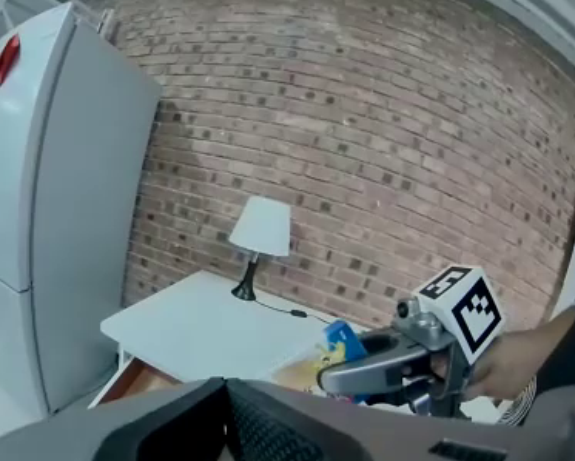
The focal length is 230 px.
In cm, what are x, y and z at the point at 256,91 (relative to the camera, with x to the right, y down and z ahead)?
(-10.2, -58.3, 92.3)

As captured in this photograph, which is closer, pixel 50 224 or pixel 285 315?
pixel 50 224

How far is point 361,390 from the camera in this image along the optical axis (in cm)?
18.8

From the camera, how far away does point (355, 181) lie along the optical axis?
3.068ft

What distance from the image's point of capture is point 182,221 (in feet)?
3.153

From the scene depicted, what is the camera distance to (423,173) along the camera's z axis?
0.926 metres

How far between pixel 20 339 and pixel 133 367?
44.3 cm

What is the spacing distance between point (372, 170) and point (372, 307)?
0.546 m

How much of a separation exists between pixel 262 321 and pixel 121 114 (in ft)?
2.923

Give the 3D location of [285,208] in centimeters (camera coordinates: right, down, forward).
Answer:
(-0.4, -7.3, 79.7)

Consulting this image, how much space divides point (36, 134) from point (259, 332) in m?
0.840

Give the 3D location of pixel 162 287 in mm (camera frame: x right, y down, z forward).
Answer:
(-591, 270, 981)

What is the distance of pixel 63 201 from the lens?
0.511 meters

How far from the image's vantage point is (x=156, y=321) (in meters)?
0.486

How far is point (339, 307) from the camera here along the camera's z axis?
3.156ft

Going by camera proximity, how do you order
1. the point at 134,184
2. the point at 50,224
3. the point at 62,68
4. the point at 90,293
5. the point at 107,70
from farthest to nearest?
the point at 134,184 → the point at 90,293 → the point at 107,70 → the point at 50,224 → the point at 62,68

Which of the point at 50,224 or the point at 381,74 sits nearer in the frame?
the point at 50,224

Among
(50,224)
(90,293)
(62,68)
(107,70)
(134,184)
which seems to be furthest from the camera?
(134,184)

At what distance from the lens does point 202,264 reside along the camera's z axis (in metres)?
0.969

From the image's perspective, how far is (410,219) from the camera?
93.8 cm

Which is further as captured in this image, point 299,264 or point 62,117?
point 299,264

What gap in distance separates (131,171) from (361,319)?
1.154 meters

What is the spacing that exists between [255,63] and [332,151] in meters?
0.499
